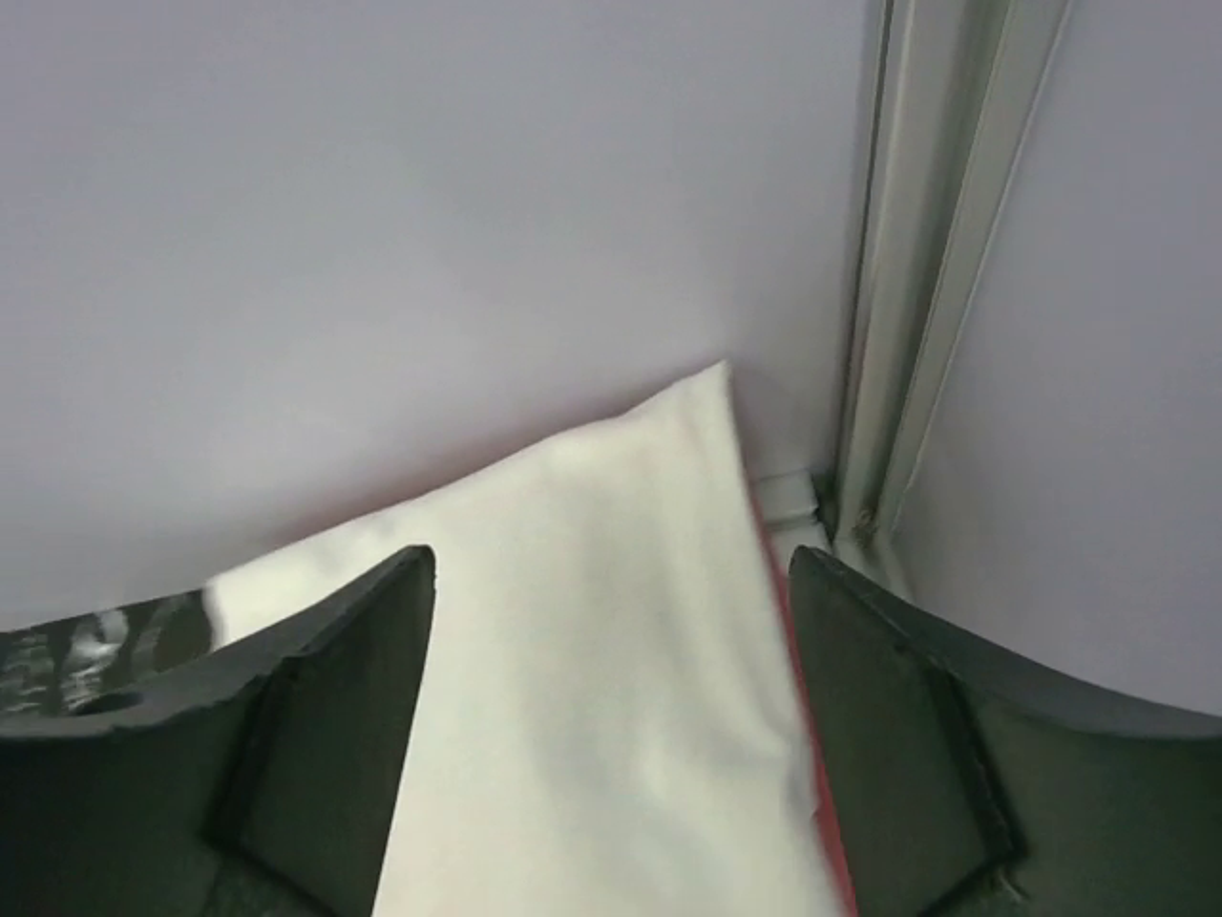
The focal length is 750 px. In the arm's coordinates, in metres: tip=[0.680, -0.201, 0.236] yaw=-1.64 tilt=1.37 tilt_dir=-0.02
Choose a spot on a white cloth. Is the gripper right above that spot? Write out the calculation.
White cloth: pixel (608, 753)
Where the gripper would land: (696, 706)
Offset right in the picture ~ -0.035 m
Offset up in the picture ~ -0.015 m
Picture right, in the arm's axes = (cos(yaw), sin(yaw)) = (cos(-1.64), sin(-1.64)) = (-0.069, -0.998)
Picture up, in the arm's axes = (-sin(yaw), cos(yaw)) = (0.998, -0.069)
Move = offset right * picture right + offset up * picture up = -0.035 * (-0.069, -0.998) + (-0.015) * (0.998, -0.069) = (-0.013, 0.036) m
Target = tip + move = (0.680, -0.201) + (-0.013, 0.036) = (0.667, -0.165) m
Length of the move = sqrt((-0.013)**2 + 0.036**2) = 0.038 m
Lined up (within 0.02 m)? 0.038 >= 0.02, so no
